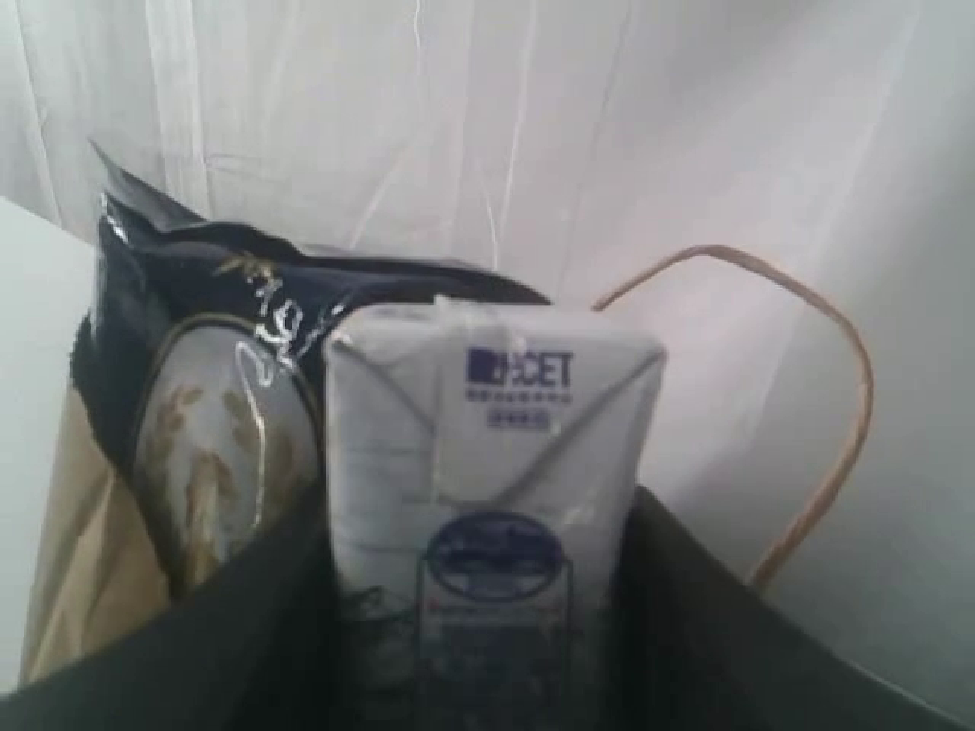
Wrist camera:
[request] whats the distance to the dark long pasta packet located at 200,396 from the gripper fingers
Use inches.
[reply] I estimate 2.1 inches.
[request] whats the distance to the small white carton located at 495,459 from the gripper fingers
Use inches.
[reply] I estimate 1.6 inches.
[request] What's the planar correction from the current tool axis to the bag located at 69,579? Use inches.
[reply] It's 3.2 inches left and 1.0 inches down.
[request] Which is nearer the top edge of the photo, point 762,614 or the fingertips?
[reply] The fingertips are closer to the top edge than point 762,614.
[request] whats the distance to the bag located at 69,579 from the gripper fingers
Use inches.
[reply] I estimate 3.4 inches.
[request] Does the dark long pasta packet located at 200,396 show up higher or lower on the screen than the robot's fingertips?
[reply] In the photo, the dark long pasta packet located at 200,396 appears higher than the robot's fingertips.
